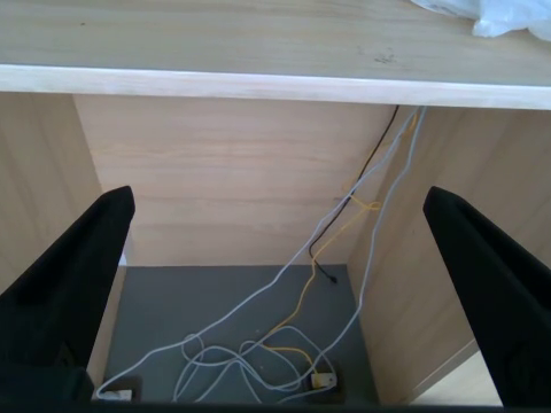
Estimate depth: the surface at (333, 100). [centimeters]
25.3 centimeters.
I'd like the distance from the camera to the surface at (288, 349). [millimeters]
1120 millimeters.
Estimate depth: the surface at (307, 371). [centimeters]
108.9 centimeters.
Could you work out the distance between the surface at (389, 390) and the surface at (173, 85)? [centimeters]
102.0 centimeters.
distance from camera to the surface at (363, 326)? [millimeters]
1180 millimeters.
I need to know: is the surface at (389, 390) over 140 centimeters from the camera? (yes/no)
No.
